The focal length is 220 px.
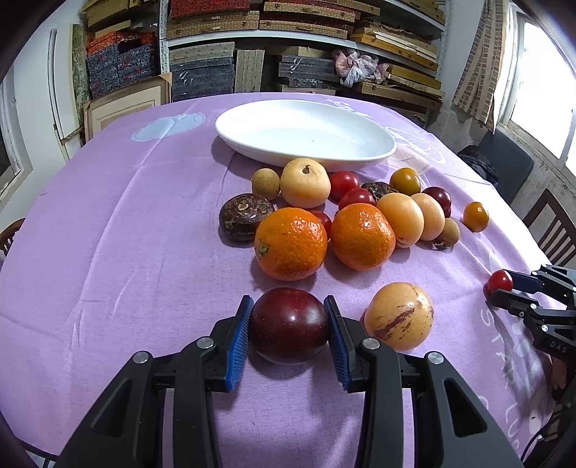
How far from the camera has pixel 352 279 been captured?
0.155 metres

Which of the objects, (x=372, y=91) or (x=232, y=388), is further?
(x=372, y=91)

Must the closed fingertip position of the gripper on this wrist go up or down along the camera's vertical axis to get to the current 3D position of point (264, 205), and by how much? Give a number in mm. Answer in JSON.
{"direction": "up", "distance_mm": 65}

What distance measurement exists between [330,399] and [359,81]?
58.69 inches

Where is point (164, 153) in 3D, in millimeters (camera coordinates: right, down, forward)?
(-182, -133, 267)

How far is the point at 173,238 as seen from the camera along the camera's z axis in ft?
0.543

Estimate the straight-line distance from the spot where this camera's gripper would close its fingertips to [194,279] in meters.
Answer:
0.068

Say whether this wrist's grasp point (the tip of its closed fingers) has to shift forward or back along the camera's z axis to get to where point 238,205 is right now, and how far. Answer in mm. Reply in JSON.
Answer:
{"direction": "forward", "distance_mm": 32}

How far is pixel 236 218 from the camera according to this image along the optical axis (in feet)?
0.513

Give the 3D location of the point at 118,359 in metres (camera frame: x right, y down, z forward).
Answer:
(-0.109, 0.073, 0.096)

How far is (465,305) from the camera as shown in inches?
5.58

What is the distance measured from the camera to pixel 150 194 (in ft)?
0.663

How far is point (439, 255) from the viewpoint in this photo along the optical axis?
7.01 inches

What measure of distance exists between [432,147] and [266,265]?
0.513 m

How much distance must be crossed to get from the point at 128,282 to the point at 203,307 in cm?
6.8

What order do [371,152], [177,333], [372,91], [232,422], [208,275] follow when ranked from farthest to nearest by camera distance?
[372,91], [371,152], [208,275], [177,333], [232,422]

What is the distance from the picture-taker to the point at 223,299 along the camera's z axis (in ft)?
0.448

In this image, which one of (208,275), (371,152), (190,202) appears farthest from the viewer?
(371,152)

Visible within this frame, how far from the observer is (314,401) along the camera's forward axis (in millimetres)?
99

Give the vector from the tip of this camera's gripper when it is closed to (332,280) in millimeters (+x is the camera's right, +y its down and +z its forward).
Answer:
(31, -9, 22)

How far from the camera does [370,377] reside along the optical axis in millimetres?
62

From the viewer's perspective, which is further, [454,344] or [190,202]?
[190,202]

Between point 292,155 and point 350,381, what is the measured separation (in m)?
0.186

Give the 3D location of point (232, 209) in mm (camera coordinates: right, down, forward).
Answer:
(-43, -26, 161)

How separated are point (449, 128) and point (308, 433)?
1.948 meters

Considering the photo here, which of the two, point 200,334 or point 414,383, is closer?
point 414,383

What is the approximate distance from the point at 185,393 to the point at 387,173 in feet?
1.010
